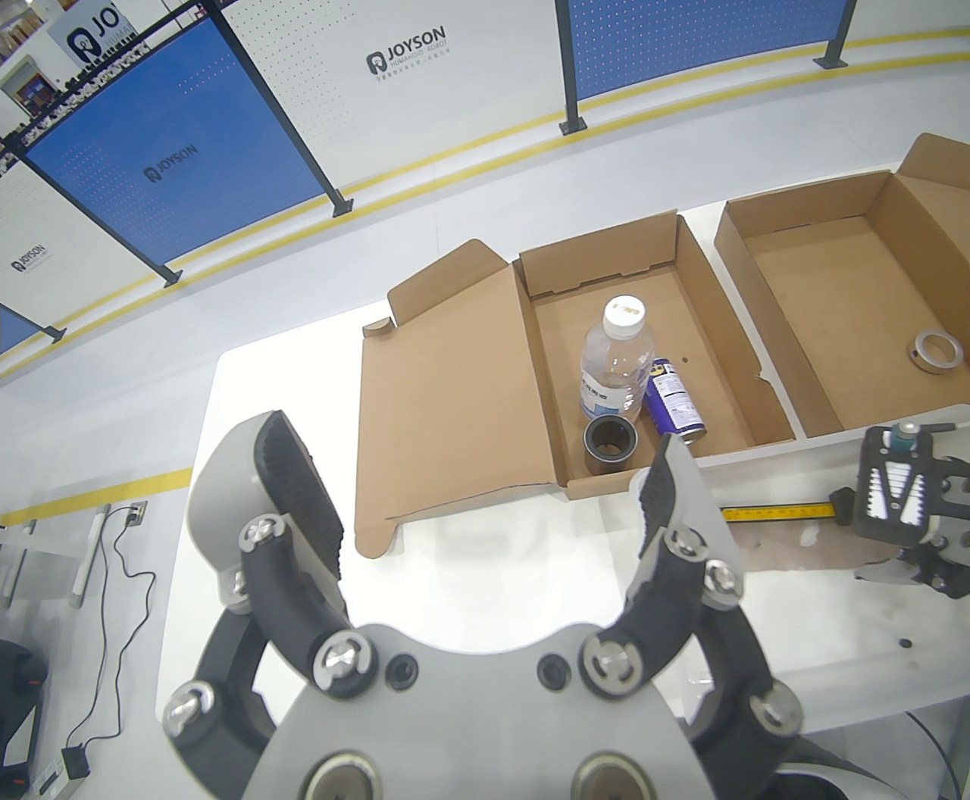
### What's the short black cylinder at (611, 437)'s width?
I'd say 49 millimeters.

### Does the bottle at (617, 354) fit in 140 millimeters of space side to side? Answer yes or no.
Yes.

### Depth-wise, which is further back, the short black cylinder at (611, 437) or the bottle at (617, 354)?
the short black cylinder

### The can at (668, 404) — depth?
374 millimeters, roughly.

